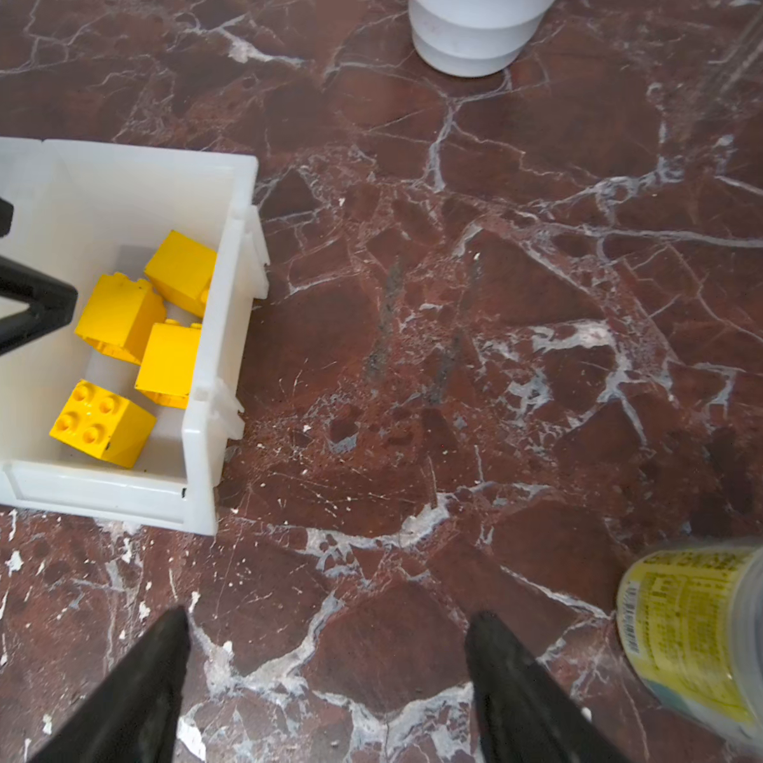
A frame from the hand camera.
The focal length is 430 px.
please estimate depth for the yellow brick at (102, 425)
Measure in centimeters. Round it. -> About 23 centimeters
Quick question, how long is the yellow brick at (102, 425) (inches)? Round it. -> About 2 inches
